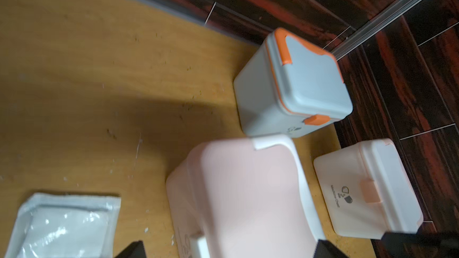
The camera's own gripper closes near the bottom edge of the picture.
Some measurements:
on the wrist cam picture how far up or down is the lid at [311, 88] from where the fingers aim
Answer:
up 35 millimetres
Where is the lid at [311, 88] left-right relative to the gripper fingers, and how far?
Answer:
right 153 millimetres
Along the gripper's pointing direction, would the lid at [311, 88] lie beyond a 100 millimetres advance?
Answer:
yes
